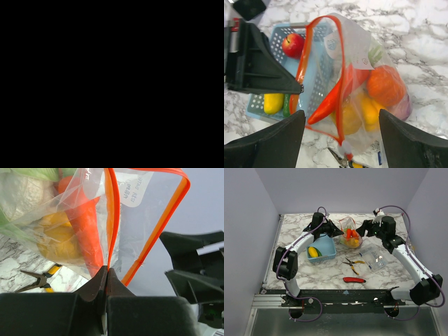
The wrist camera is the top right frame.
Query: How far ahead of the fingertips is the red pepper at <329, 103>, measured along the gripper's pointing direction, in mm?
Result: 59 mm
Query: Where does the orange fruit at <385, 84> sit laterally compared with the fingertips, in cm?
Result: Right: 7.3 cm
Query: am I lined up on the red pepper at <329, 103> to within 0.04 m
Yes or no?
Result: No
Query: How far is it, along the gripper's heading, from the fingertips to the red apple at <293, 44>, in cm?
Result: 32.5 cm
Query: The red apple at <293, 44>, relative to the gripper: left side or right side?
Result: Left
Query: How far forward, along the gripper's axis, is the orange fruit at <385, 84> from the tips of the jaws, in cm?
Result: 10.0 cm
